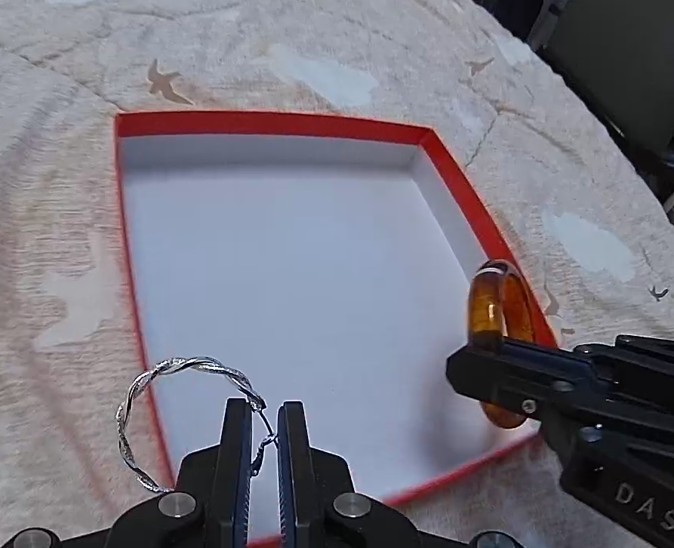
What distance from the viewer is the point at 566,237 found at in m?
0.34

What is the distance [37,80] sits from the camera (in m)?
0.26

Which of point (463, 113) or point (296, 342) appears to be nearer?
point (296, 342)

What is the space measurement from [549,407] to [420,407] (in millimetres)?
100

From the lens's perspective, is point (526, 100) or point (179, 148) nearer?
point (179, 148)

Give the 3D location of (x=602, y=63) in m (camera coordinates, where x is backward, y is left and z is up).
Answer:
(-0.889, -0.645, 0.493)

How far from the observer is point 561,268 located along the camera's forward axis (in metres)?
0.32

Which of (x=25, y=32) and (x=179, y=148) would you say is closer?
(x=179, y=148)

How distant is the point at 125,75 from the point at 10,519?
0.943 ft

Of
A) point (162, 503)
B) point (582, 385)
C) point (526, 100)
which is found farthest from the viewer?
point (526, 100)

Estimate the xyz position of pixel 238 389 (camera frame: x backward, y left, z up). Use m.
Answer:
(-0.196, 0.042, -0.050)

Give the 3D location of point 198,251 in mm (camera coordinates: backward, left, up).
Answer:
(-226, 69, 11)

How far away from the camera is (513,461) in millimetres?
218

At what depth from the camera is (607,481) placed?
0.317ft

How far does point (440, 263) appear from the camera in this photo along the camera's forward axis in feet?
0.94

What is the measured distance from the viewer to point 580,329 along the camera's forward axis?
0.29 metres

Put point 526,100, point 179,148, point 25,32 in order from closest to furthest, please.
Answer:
point 179,148 → point 25,32 → point 526,100

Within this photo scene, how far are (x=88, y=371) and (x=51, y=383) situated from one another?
0.02 meters

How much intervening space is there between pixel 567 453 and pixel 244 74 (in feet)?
1.05

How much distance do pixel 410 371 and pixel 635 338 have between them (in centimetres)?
11.5

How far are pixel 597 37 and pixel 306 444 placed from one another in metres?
1.17

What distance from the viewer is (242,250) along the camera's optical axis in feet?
0.78

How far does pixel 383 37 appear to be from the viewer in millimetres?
453
